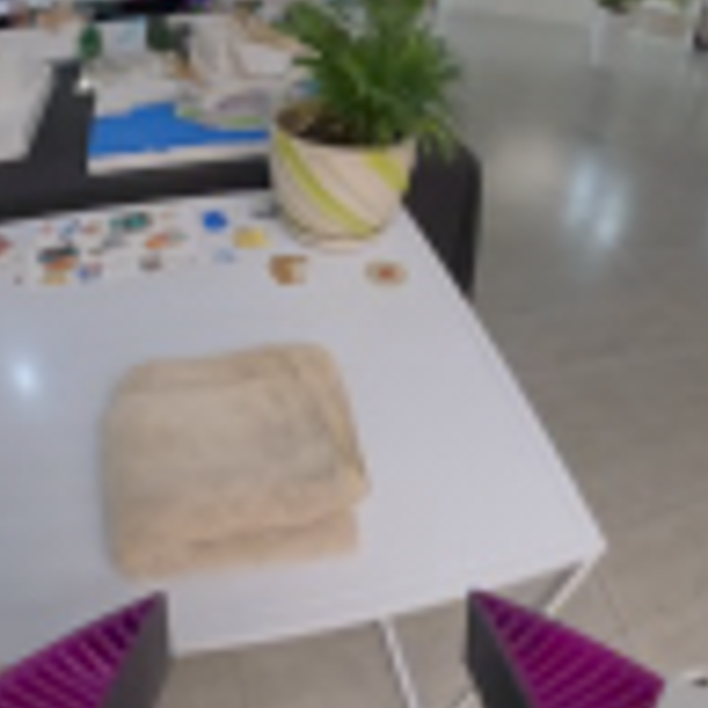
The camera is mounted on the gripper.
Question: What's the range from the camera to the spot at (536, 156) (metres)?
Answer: roughly 3.05 metres

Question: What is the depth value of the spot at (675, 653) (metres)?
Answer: roughly 1.22 metres

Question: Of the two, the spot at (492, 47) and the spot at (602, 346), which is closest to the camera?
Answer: the spot at (602, 346)

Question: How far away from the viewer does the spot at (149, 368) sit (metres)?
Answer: roughly 0.58 metres

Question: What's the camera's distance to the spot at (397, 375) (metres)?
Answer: roughly 0.63 metres

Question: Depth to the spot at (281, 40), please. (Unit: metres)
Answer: roughly 1.34 metres

